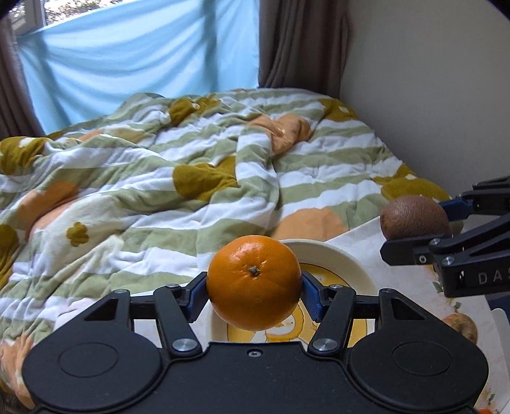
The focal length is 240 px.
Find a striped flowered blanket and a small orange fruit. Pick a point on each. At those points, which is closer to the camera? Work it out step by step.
Striped flowered blanket: pixel (130, 199), depth: about 53.8 cm
Small orange fruit: pixel (254, 276), depth: about 11.5 cm
Compare the depths: 11.5 < 53.8
Closer to the camera: small orange fruit
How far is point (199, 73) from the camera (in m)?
1.070
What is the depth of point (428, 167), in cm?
72.5
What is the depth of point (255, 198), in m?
0.506
